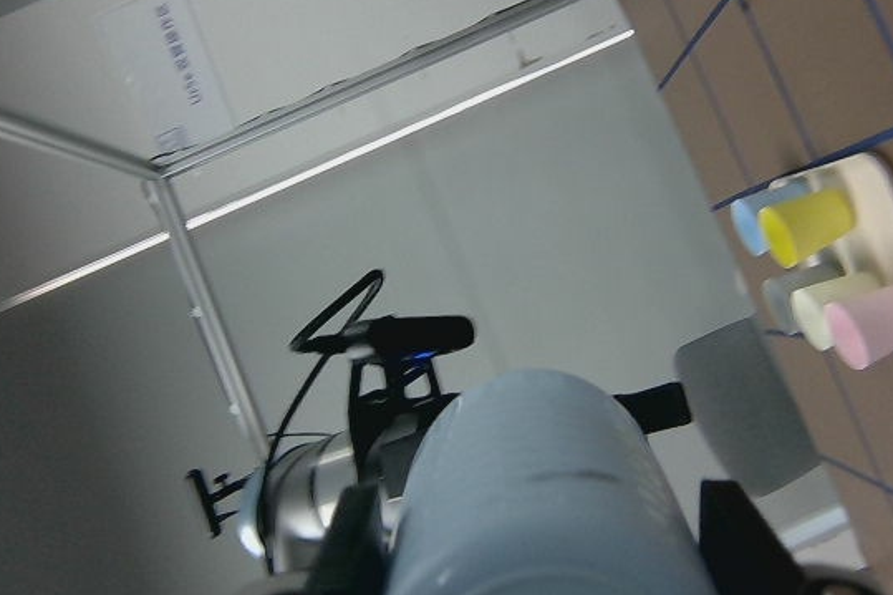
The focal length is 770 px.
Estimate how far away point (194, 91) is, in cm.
262.9
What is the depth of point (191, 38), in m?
2.637
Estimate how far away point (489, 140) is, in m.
2.553
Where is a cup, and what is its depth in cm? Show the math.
Position in the image: (870, 324)
Edge pixels: (870, 292), (891, 352)
Span in the image = √((891 - 870)² + (352 - 292)²) = 64 px
Physical span ≈ 6.6 cm
Distance from the camera = focal length × physical span / span in the image = 770 × 6.6 / 64 = 79.4 cm
